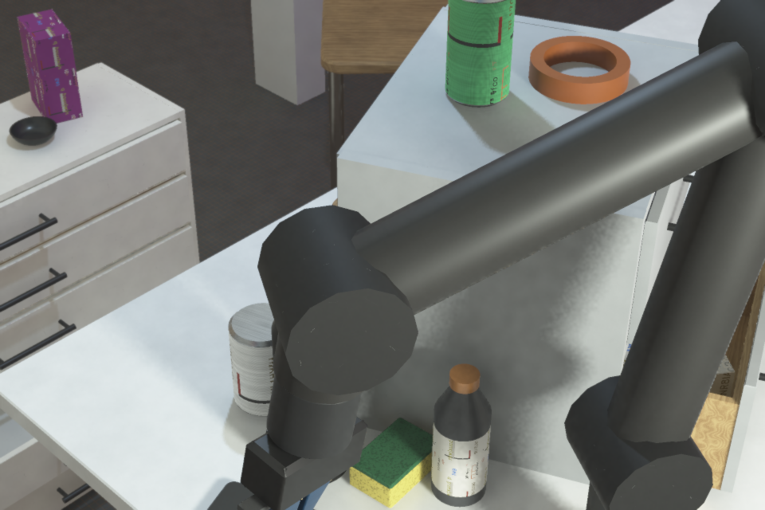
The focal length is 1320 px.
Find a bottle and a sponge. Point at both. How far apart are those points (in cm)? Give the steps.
Bottle: pixel (460, 440), depth ~ 131.4 cm
Sponge: pixel (394, 462), depth ~ 137.4 cm
Offset across the image ~ 7.3 cm
Depth offset = 137.4 - 131.4 = 6.0 cm
Total distance = sqrt(offset across the image**2 + depth offset**2) = sqrt(7.3**2 + 6.0**2) = 9.4 cm
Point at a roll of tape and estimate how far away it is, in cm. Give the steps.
Pixel: (579, 85)
Edges: (529, 65), (629, 74)
Apparent size = sqrt((629 - 529)**2 + (74 - 65)**2) = 100 px
Actual size ~ 10.2 cm
Depth = focal length * actual size / apparent size = 1320 * 10.2 / 100 = 134.6 cm
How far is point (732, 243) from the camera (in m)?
0.995
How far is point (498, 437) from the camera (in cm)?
140.3
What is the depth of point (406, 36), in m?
2.923
